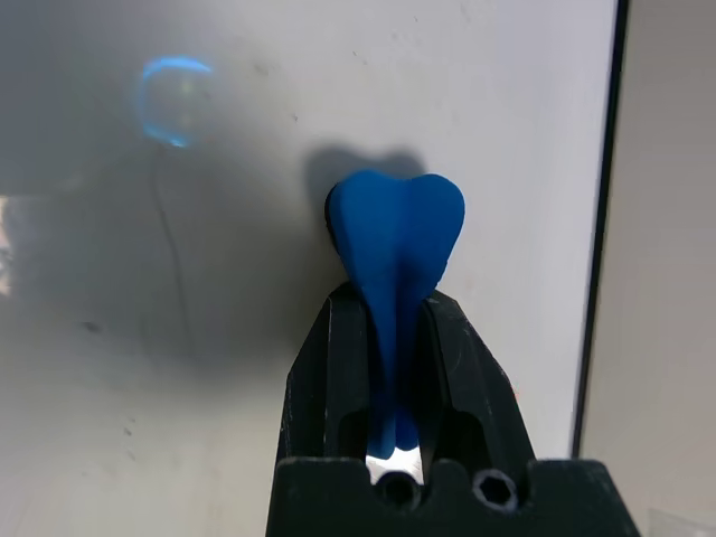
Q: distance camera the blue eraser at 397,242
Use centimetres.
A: 10.7 centimetres
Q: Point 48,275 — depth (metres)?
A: 0.101 metres
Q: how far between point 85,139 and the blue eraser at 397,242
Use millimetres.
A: 74 millimetres
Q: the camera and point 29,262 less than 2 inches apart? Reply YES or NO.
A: NO
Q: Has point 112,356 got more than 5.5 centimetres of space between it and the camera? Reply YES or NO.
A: YES
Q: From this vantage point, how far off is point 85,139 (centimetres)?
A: 9.7 centimetres
